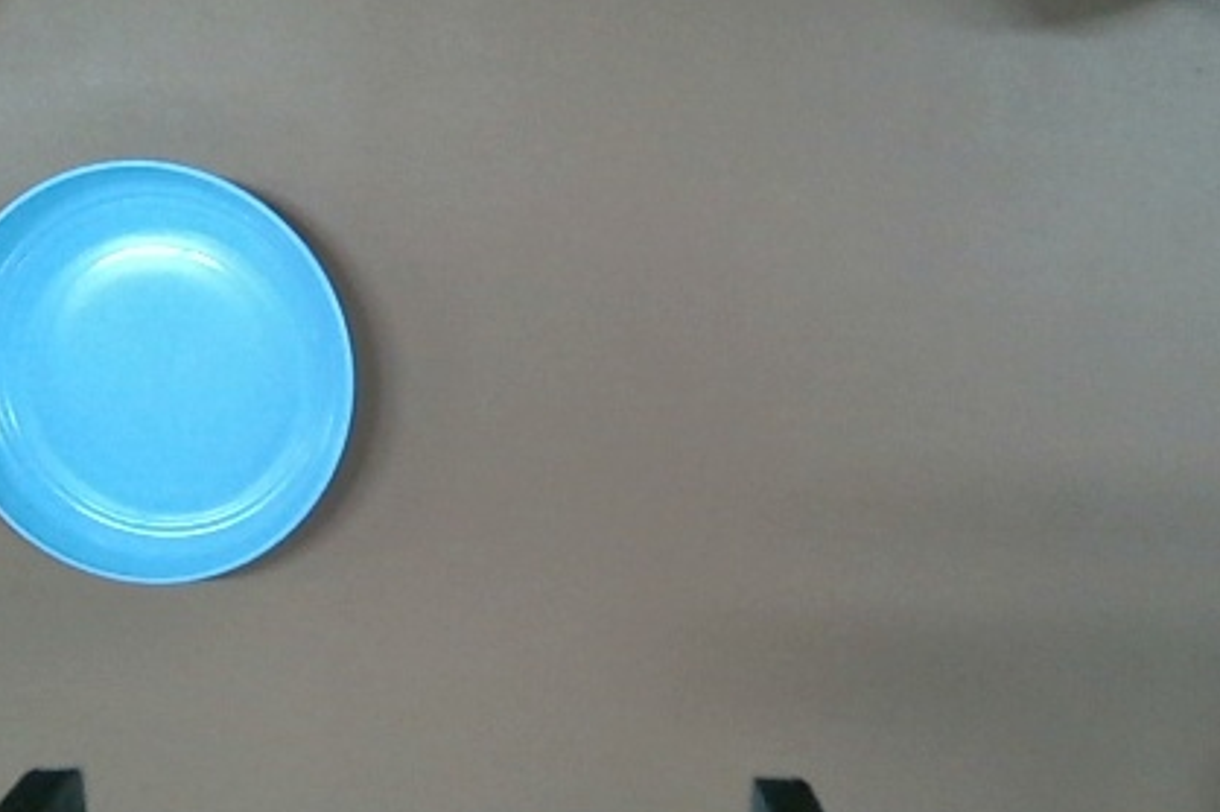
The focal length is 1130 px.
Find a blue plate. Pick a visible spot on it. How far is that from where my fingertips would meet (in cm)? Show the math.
Where the fingertips would meet: pixel (429, 804), depth: about 16.4 cm
Blue plate: pixel (141, 337), depth: about 54.2 cm
Ahead = object depth - fingertip depth = 54.2 - 16.4 = 37.8 cm
Right of the fingertips: about -16.3 cm
Down from the fingertips: about -8.6 cm
Straight-line distance = sqrt(ahead^2 + right^2 + down^2) = sqrt(37.8^2 + (-16.3)^2 + (-8.6)^2) = 42.1 cm
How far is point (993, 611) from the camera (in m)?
0.54
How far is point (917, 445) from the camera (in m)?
0.53
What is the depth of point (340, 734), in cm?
56.8
